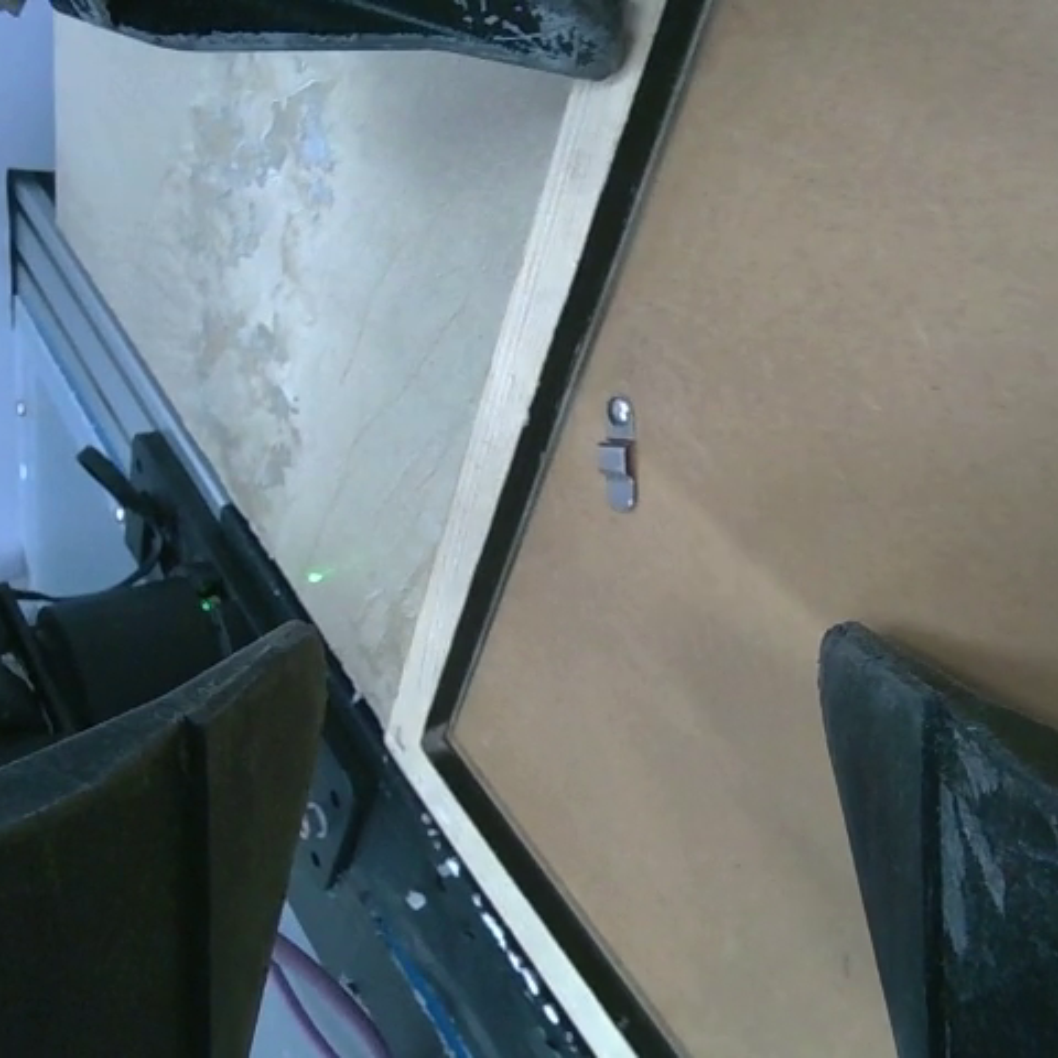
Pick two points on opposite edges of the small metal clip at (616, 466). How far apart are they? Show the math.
Real span ~ 2.2 cm
Endpoints: (614, 397), (618, 510)
Apparent span = sqrt((618 - 614)**2 + (510 - 397)**2) = 113 px
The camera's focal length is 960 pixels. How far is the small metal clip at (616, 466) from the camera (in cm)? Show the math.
Distance = focal length * real span / apparent span = 960 * 2.2 / 113 = 18.7 cm
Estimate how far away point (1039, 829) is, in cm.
8.0
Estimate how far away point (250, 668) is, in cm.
12.1
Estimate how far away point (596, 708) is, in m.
0.213
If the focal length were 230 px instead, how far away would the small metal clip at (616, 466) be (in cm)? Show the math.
Distance = focal length * real span / apparent span = 230 * 2.2 / 113 = 4.5 cm
